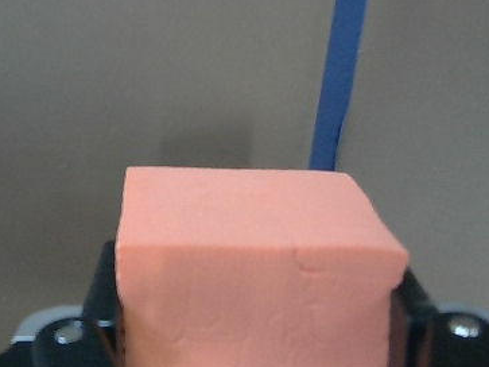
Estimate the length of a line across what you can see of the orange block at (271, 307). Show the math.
Real span ≈ 5.4 cm
Endpoints: (123, 307), (388, 307)
Span in the image = 388 − 123 = 265 px
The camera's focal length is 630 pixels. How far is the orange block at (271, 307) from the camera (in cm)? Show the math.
Distance = focal length × real span / span in the image = 630 × 5.4 / 265 = 12.8 cm
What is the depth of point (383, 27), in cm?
19.3
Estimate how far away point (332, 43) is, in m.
0.193
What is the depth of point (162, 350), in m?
0.129
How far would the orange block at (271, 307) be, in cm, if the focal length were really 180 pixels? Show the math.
Distance = focal length × real span / span in the image = 180 × 5.4 / 265 = 3.7 cm
